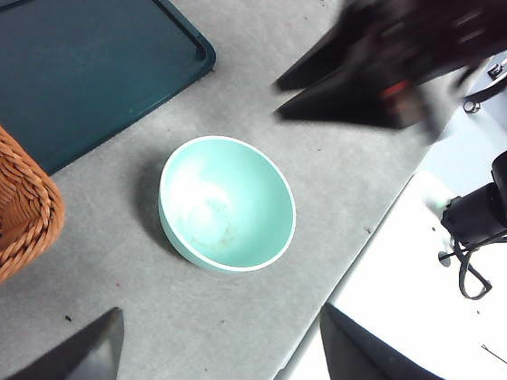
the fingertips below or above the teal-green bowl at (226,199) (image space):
below
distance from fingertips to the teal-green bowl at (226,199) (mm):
281
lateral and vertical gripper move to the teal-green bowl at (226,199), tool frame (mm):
right by 2, down by 53
